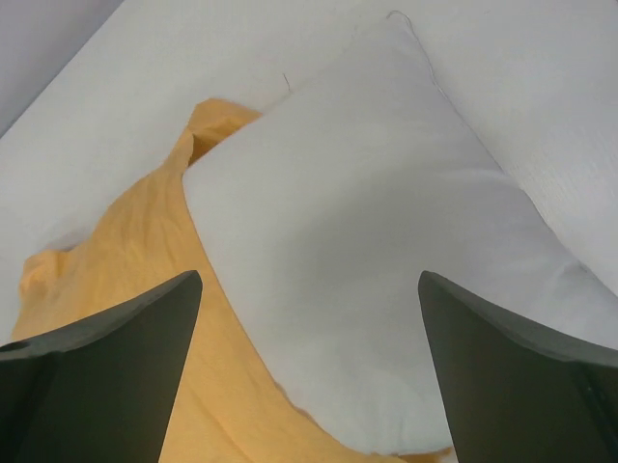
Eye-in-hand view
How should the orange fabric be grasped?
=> Pinch a raised fold gently
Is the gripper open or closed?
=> Open
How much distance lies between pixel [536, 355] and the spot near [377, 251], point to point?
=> 0.172 m
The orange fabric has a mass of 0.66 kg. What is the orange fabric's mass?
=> The orange fabric's mass is 0.66 kg.
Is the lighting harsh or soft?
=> Soft and fairly dim
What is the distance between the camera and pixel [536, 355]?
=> 0.072 m
